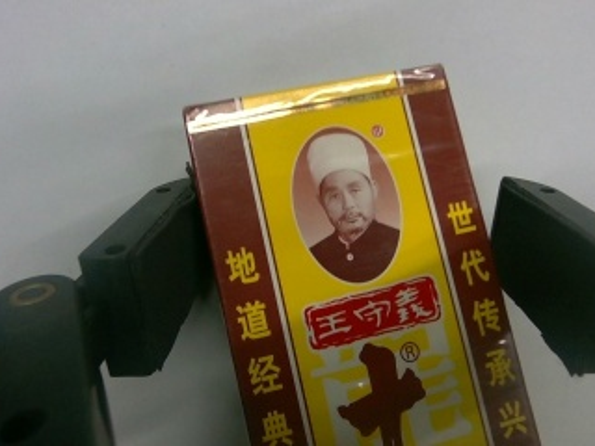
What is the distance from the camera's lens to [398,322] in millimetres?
84

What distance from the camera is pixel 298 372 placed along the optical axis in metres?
0.08

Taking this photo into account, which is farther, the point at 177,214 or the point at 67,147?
the point at 67,147

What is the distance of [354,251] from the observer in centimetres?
8.6

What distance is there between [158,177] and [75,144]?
0.02m

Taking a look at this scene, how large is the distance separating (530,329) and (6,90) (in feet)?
0.51

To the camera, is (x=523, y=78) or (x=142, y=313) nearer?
(x=142, y=313)

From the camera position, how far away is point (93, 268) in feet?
0.22

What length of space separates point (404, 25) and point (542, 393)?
0.371 ft

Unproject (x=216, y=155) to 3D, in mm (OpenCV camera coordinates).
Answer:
(-17, -14, 87)

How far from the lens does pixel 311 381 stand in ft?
0.27

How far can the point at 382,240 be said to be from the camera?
0.283 feet

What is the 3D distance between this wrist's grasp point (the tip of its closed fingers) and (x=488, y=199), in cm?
4.3

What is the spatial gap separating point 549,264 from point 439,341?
1.07 inches

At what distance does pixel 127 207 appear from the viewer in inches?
4.23

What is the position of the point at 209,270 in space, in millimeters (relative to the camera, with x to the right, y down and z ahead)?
(-21, 12, 101)

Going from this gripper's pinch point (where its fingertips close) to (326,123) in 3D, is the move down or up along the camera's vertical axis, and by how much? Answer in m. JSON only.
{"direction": "up", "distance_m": 0.017}

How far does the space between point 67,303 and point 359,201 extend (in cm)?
5.6

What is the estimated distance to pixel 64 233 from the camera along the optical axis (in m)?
0.11

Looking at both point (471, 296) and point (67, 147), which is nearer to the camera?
point (471, 296)

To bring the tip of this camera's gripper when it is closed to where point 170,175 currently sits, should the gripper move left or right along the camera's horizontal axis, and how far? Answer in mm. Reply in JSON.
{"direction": "left", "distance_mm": 46}

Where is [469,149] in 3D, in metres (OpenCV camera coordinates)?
(0.050, -0.022, 0.115)

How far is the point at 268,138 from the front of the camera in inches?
3.44

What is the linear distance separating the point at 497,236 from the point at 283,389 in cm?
6.1

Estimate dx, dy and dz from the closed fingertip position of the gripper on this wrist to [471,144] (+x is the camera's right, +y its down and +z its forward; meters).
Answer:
(0.039, -0.019, 0.008)
